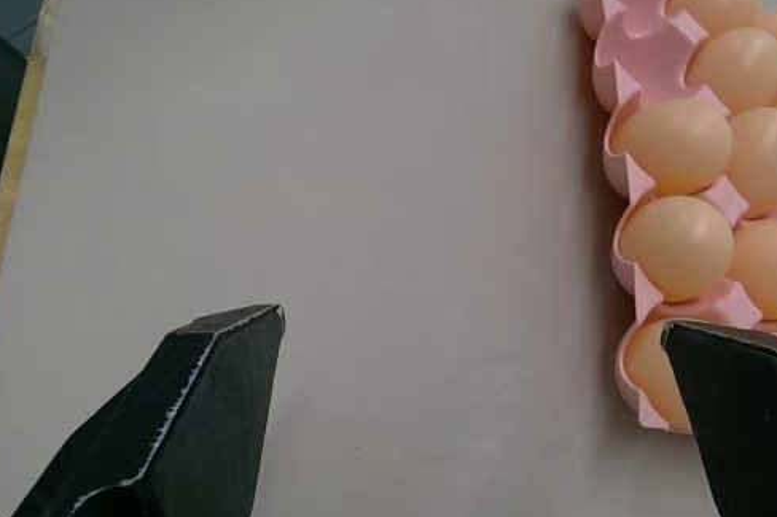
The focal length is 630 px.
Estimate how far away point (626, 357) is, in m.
0.22
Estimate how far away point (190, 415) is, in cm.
6.6
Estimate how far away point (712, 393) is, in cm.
8.9
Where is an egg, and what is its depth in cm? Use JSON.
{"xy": [675, 237], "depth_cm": 22.8}
